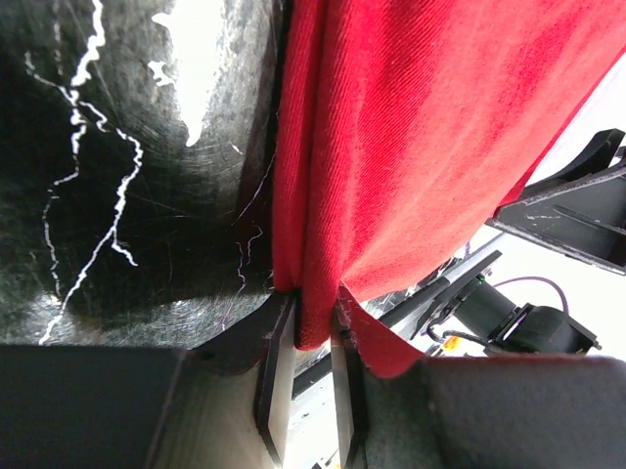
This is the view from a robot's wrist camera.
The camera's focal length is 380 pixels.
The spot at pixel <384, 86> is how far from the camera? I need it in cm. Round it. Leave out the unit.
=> 10
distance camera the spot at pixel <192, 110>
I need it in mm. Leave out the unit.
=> 73
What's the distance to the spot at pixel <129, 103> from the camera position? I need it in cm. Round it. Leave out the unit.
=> 6
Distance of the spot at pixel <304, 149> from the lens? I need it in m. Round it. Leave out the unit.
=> 0.10
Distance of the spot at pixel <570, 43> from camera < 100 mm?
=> No
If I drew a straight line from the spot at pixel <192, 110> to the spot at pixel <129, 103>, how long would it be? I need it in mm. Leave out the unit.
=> 12
